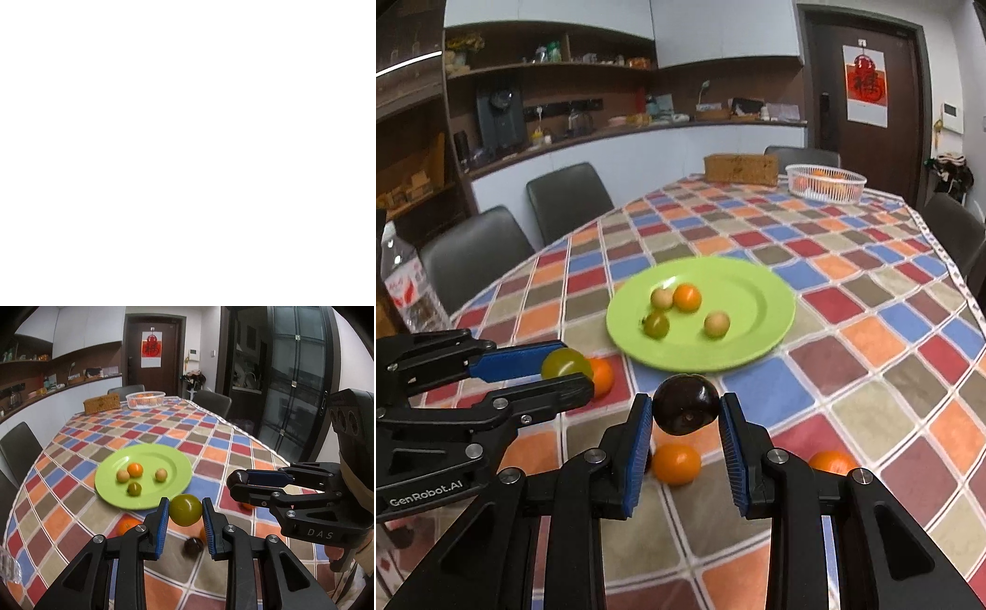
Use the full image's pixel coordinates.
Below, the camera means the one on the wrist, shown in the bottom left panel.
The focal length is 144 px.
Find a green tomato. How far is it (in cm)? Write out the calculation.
Location: (186, 510)
Edge pixels: (185, 493), (185, 527)
Apparent size = 527 − 493 = 34 px
True size ≈ 2.8 cm
Depth = focal length × true size ÷ apparent size = 144 × 2.8 ÷ 34 = 11.9 cm
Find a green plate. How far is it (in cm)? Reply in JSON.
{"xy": [173, 460], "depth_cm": 35.3}
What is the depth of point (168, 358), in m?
1.946
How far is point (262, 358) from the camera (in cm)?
216.9
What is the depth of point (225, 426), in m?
0.622
